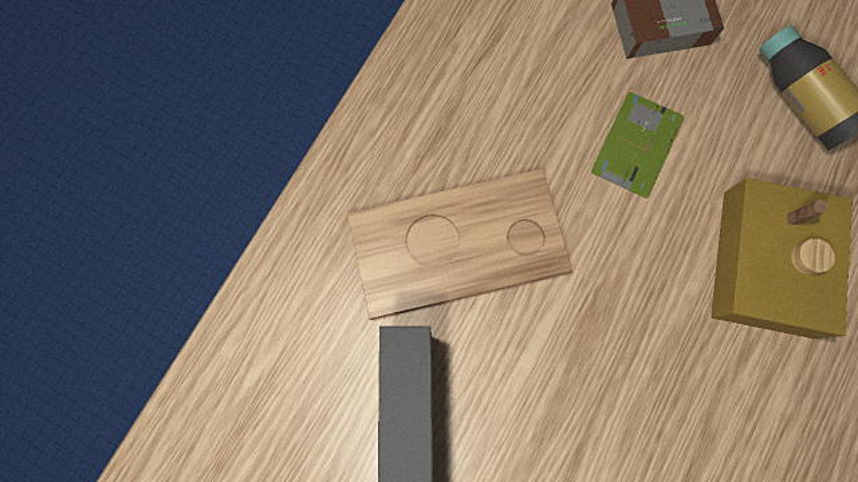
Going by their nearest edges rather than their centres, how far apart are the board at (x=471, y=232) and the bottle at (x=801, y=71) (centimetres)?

21.8

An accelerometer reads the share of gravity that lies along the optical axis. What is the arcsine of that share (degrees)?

77

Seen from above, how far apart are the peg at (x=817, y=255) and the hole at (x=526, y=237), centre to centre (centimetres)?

21.5

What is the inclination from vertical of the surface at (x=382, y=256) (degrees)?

90

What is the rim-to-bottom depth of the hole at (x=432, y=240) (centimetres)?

0.5

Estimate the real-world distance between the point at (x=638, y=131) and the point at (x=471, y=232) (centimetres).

17.7

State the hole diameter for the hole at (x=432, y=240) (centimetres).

4.5

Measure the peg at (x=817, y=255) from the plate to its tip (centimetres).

1.1

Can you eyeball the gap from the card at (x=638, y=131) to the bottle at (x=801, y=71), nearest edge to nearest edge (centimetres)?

8.1

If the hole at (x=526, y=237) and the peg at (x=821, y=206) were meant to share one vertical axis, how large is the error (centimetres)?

20.6

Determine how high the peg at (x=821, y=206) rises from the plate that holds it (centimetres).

3.5

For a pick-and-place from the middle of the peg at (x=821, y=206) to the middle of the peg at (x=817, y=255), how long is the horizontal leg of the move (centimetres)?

3.2

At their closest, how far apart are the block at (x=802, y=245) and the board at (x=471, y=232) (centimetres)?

11.9

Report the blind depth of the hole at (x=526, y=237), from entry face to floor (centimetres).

0.7

